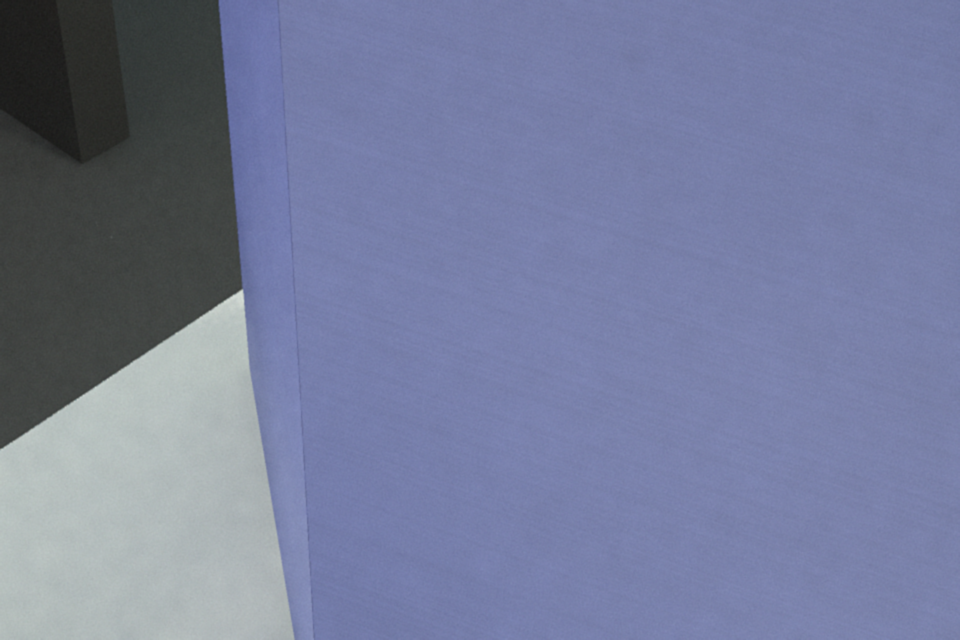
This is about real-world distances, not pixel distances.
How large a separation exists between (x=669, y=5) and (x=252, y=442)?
0.517 meters

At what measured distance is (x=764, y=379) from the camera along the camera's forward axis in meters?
0.459

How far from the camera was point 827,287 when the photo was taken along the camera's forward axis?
1.414ft

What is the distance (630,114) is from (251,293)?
396mm

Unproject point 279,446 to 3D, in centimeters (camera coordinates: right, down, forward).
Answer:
(-8.0, 5.0, 71.7)

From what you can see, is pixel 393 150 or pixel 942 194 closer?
pixel 942 194

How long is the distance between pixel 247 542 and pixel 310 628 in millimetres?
178

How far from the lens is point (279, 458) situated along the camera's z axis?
0.729 metres

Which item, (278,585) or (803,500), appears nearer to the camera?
(803,500)

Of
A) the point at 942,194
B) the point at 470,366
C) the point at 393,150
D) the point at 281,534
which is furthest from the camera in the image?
the point at 281,534

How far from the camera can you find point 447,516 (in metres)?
0.550

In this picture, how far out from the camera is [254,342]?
2.697ft

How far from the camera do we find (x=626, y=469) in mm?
502

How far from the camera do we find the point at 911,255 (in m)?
0.415

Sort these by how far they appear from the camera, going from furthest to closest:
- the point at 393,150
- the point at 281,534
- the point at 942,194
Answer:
the point at 281,534 > the point at 393,150 > the point at 942,194

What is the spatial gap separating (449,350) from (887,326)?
0.418 feet

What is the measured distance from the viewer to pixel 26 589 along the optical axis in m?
0.807

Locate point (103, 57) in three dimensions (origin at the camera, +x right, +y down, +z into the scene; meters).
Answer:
(-0.428, -0.298, 2.046)

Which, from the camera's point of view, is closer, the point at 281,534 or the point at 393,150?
the point at 393,150

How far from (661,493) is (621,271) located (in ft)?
0.258

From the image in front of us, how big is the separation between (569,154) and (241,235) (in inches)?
15.88

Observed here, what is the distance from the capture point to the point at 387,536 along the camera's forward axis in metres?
0.569

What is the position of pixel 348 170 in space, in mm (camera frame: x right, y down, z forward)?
(-35, -39, 472)
